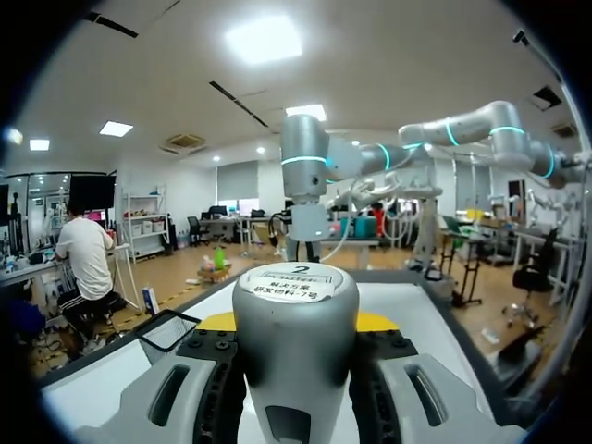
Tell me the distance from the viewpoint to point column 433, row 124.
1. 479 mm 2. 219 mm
1.
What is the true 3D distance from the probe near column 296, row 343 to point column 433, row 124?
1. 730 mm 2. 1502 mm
1.
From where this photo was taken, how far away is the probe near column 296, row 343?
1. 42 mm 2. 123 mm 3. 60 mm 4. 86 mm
3.
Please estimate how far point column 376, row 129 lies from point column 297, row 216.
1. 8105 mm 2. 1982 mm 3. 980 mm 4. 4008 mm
4.
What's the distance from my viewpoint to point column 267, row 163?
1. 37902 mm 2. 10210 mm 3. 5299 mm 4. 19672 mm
3.
